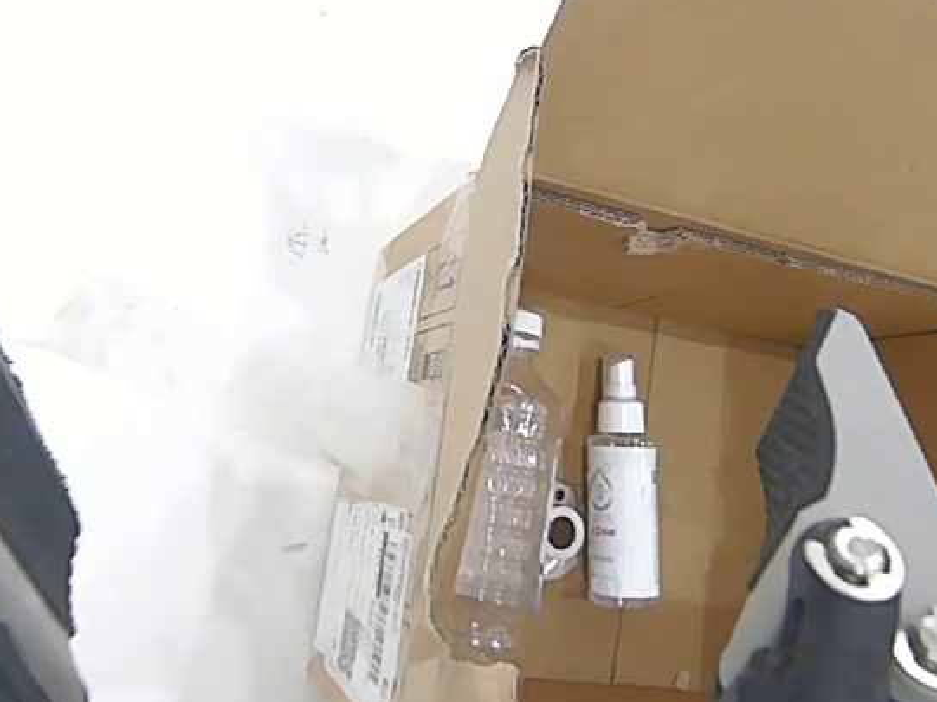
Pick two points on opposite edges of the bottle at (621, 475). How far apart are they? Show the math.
Physical span ≈ 13.7 cm
Opposite edges: (619, 357), (624, 605)
Span in pixels = √((624 − 619)² + (605 − 357)²) = 248 px
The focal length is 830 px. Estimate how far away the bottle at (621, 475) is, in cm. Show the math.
Depth = focal length × physical span ÷ span in pixels = 830 × 13.7 ÷ 248 = 45.9 cm
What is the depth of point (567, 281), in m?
0.46
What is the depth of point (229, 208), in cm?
46.3
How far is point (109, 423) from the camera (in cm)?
42.8
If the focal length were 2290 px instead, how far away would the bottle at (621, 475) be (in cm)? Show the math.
Depth = focal length × physical span ÷ span in pixels = 2290 × 13.7 ÷ 248 = 126.5 cm
